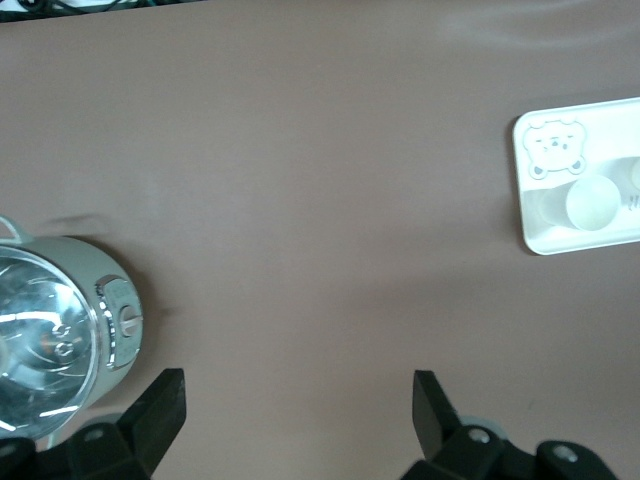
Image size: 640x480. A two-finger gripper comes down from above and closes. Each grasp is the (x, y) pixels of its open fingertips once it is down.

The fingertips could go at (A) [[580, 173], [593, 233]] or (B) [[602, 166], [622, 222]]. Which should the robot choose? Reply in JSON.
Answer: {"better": "A", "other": "slips"}

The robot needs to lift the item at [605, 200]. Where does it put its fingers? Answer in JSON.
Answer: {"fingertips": [[575, 174], [578, 236]]}

